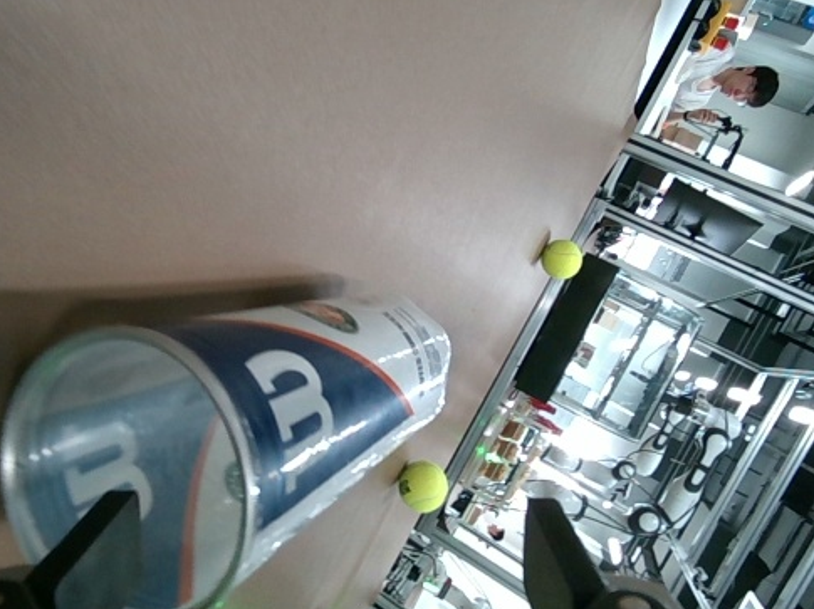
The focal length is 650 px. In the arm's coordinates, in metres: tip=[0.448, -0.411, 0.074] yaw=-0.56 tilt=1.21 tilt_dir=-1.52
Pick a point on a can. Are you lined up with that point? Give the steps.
Can: pixel (240, 421)
Where the gripper would land, going straight down: (277, 495)
Offset right in the picture ≈ 0.006 m (as if seen from straight overhead; perspective puts the point's pixel left of the landing spot)
Offset up in the picture ≈ 0.023 m
Picture right, in the arm's axes = (cos(yaw), sin(yaw)) = (cos(-0.56), sin(-0.56)) = (0.847, -0.531)
Picture up, in the arm's axes = (-sin(yaw), cos(yaw)) = (0.531, 0.847)
Move = offset right × picture right + offset up × picture up = 0.006 × (0.847, -0.531) + 0.023 × (0.531, 0.847) = (0.017, 0.016) m
New position = tip + move = (0.448, -0.411) + (0.017, 0.016) = (0.465, -0.395) m
Distance to move = √(0.017² + 0.016²) = 0.023 m
Lined up (within 0.02 m)? 0.023 ≥ 0.02, so no
